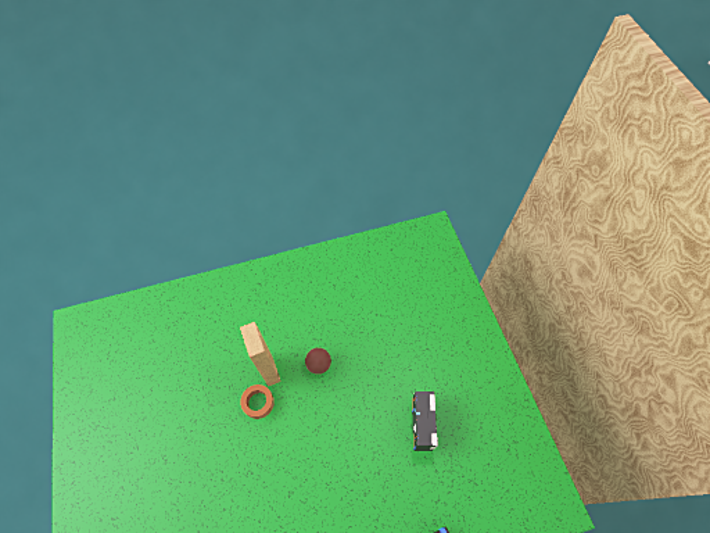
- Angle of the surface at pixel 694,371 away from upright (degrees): 0°
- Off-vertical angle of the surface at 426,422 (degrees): 90°
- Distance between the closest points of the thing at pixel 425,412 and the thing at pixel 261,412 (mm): 222 millimeters
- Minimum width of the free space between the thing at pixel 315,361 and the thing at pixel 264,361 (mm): 46 millimeters
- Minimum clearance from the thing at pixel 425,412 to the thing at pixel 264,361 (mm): 215 millimeters
